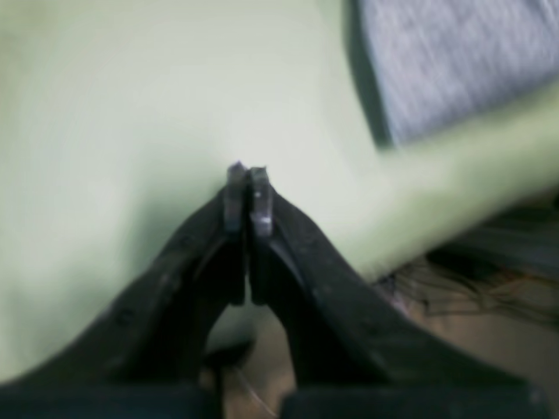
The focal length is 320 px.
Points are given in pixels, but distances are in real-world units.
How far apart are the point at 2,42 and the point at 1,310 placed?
5.84 inches

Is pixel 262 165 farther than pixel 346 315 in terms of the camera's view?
Yes

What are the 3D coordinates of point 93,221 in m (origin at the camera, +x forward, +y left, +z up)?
(0.169, 0.105, -0.007)

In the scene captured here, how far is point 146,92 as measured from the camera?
0.168 m

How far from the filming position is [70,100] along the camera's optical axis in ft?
0.533

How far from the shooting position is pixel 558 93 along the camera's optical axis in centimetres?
20.7

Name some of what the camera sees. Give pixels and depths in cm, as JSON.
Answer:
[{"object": "olive-green table cloth", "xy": [74, 145], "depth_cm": 16.4}, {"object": "heather-grey T-shirt", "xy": [466, 64], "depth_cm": 18.4}]

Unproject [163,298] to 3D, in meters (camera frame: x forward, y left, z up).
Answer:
(0.064, 0.024, -0.019)

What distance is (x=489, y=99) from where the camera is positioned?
18.8 centimetres

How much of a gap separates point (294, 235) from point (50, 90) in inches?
6.51

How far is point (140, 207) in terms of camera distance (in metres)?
0.172

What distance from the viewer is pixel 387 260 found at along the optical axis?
0.194m

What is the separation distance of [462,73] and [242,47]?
12.2 cm

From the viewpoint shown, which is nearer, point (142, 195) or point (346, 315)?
point (346, 315)

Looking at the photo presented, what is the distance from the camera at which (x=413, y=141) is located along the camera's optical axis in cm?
18.8

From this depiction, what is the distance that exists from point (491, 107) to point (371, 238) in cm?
10.1

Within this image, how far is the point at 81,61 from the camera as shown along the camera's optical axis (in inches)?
6.38
